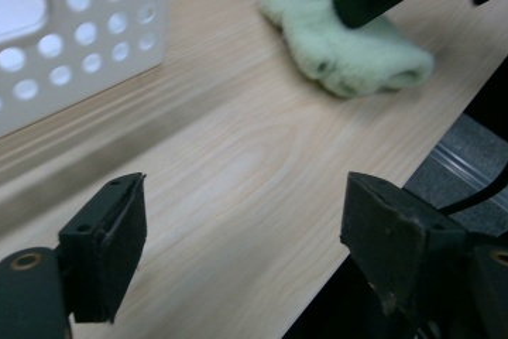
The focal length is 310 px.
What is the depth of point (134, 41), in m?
0.15
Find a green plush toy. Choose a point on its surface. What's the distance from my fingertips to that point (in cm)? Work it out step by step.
Where the fingertips would meet: pixel (247, 190), depth ≈ 11.4 cm
Green plush toy: pixel (363, 60), depth ≈ 17.5 cm
Ahead = object depth − fingertip depth = 17.5 − 11.4 = 6.1 cm
Right of the fingertips ≈ 7.2 cm
Down from the fingertips ≈ -7.1 cm
Straight-line distance = √(ahead² + right² + down²) = √(6.1² + 7.2² + (-7.1)²) = 11.8 cm
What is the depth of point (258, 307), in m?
0.12
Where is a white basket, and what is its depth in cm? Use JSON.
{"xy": [40, 67], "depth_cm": 12.1}
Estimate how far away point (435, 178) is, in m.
1.03
